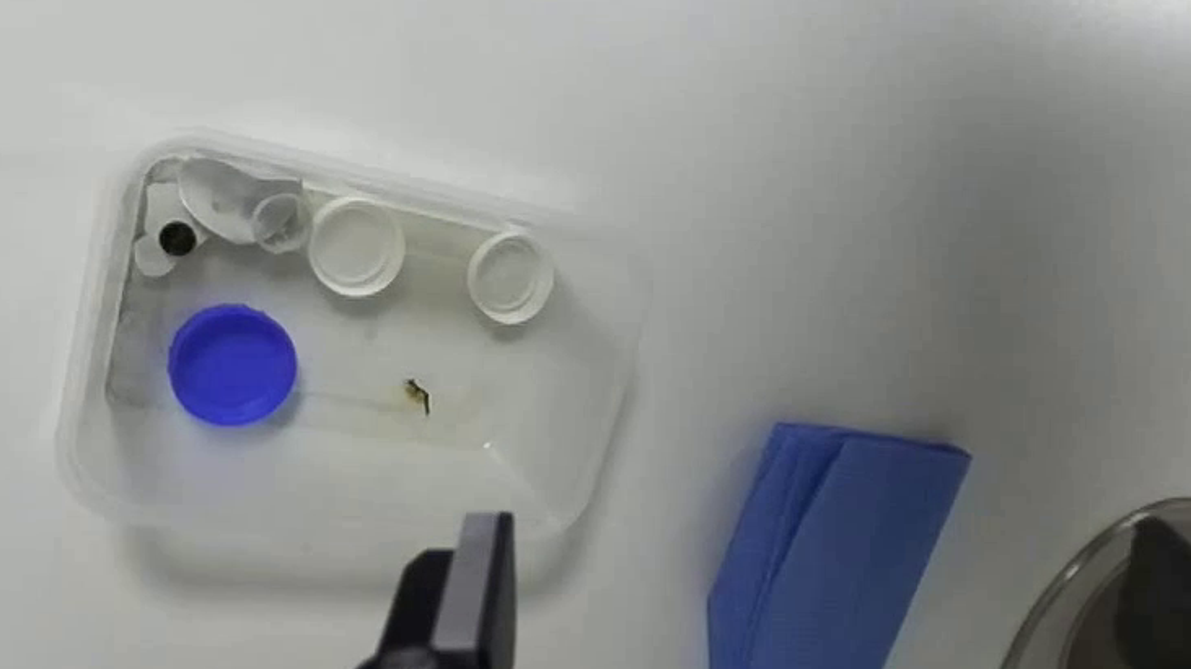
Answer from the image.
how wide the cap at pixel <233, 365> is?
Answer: About 4 cm
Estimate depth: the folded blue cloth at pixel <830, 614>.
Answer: About 54 cm
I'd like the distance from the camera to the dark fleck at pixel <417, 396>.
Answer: About 42 cm
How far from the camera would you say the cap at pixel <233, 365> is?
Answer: About 38 cm
